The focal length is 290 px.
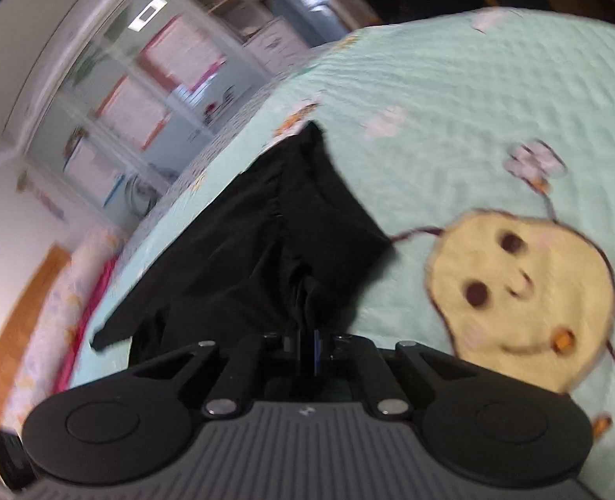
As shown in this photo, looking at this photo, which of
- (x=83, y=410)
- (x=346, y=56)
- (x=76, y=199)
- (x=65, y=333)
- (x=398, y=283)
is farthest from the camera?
(x=76, y=199)

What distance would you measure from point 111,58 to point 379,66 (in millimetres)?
2476

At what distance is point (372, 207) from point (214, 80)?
7.539 ft

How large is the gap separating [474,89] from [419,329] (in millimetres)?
179

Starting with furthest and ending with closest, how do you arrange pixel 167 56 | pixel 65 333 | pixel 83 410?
1. pixel 167 56
2. pixel 65 333
3. pixel 83 410

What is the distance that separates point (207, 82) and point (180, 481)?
2.439 m

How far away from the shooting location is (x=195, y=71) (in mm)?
1850

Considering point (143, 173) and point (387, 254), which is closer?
point (387, 254)

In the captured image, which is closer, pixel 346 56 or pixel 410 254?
pixel 410 254

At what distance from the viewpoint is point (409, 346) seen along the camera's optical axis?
0.282ft

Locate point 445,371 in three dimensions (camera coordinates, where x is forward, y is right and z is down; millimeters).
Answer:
(72, 39, 34)

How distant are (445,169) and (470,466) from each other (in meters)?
0.154

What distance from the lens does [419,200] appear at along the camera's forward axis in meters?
0.156

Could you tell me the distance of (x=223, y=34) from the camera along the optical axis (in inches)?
67.51

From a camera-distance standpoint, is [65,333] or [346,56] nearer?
[346,56]

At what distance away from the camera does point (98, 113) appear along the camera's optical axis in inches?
71.97

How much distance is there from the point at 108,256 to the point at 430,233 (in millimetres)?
1942

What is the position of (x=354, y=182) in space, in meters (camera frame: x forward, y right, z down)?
(0.218, 0.035, -0.052)

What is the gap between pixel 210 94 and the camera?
1987 mm

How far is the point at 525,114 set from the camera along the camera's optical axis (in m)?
0.122

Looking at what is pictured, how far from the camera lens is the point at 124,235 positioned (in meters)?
2.444

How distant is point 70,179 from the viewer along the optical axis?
2.037 meters

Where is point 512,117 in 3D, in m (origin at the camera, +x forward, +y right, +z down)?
(0.129, 0.121, -0.079)
